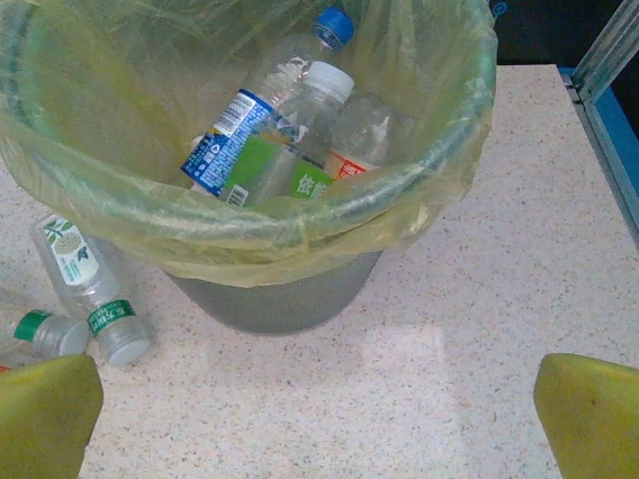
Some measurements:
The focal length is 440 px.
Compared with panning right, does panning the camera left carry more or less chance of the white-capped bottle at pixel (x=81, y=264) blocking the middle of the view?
more

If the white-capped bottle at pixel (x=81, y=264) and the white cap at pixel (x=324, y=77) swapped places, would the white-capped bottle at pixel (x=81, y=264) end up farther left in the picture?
no

